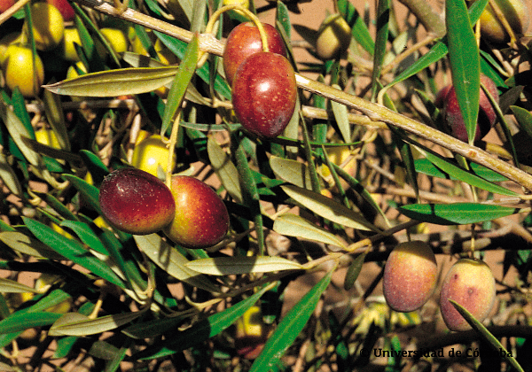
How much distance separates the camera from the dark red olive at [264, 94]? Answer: 0.193 m
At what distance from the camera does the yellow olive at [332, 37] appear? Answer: 0.325 m
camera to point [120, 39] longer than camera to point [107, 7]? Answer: yes
